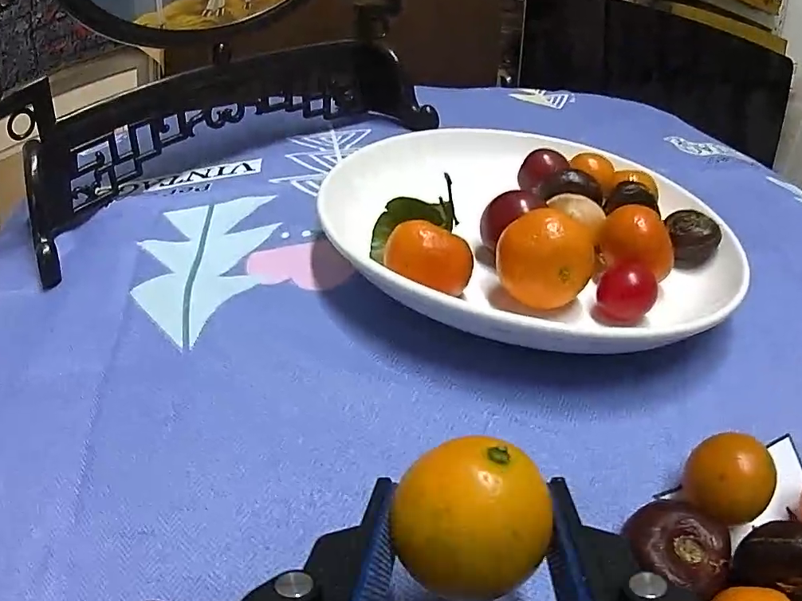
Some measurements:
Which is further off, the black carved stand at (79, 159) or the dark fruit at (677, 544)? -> the black carved stand
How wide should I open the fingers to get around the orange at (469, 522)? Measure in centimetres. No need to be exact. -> 4cm
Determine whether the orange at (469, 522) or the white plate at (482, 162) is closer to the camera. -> the orange
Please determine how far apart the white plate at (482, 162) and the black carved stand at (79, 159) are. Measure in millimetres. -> 328mm
